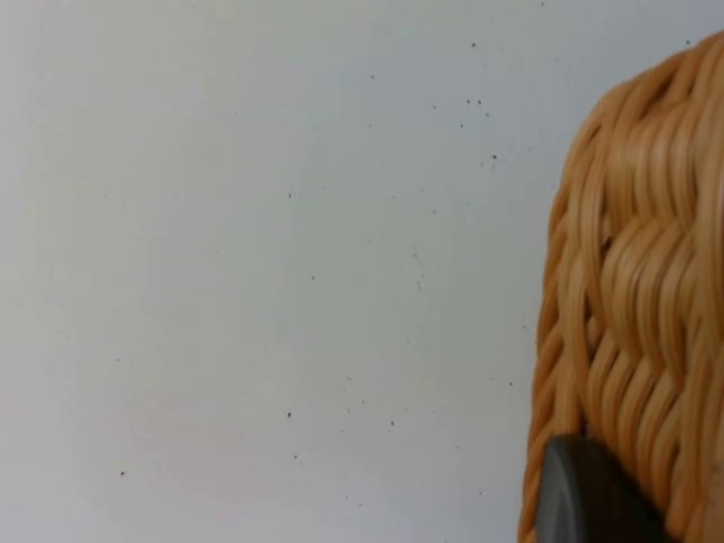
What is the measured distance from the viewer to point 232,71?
0.722ft

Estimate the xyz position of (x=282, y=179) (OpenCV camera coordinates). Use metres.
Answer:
(-0.028, -0.034, 0.228)

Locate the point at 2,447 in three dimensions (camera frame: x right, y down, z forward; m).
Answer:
(-0.104, 0.047, 0.201)

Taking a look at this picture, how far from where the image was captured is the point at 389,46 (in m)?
0.239

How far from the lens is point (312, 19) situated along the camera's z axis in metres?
0.229

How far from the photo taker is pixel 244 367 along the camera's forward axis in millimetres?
227

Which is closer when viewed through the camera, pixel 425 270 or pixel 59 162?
pixel 59 162

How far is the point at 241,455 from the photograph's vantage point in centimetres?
22.8

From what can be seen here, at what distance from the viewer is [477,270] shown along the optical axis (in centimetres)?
25.6

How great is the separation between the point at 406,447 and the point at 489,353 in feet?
0.153

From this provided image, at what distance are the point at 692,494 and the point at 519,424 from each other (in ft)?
0.624

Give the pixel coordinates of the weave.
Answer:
(634, 318)

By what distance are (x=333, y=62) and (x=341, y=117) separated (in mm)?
18

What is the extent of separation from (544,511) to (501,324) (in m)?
0.150

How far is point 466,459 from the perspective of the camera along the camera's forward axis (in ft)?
0.852

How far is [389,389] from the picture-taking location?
246mm
